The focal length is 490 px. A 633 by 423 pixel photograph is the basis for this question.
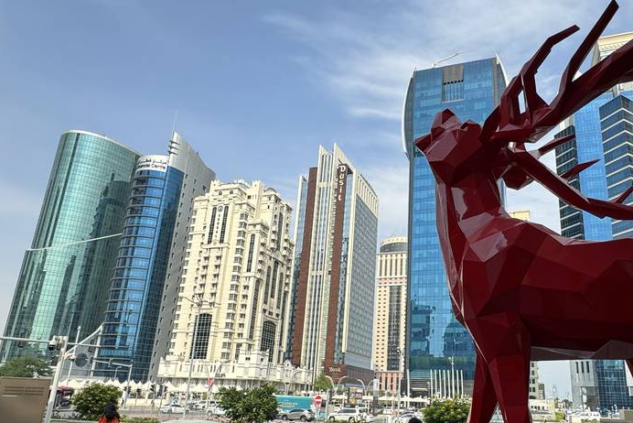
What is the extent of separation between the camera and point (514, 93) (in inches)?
186

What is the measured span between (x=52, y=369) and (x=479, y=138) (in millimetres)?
91418

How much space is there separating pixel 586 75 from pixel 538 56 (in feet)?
1.95

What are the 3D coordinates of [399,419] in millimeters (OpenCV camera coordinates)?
(7036, 17092, 40309)

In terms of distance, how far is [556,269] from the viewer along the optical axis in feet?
13.4

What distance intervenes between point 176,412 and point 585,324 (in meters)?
52.8

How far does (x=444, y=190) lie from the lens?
16.5 ft

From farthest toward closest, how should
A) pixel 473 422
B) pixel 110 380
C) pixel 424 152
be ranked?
1. pixel 110 380
2. pixel 424 152
3. pixel 473 422

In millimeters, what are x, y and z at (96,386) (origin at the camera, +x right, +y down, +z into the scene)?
(-11762, 9653, 29930)

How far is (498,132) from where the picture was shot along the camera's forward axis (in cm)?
461

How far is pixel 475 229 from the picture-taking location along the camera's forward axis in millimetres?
4626

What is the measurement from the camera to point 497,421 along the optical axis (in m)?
34.2

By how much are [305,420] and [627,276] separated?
45.2m

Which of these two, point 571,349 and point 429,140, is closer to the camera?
point 571,349

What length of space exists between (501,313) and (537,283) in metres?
0.41

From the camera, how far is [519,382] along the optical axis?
4.03m

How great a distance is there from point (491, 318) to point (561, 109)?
6.49 feet

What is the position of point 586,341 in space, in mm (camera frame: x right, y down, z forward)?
(2387, 1153, 4039)

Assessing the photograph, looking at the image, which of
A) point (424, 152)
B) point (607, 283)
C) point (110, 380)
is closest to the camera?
point (607, 283)

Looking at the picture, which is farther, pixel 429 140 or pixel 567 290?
pixel 429 140

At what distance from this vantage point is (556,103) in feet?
13.6

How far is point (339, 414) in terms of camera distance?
55663 millimetres

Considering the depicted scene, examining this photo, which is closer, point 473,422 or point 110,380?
point 473,422
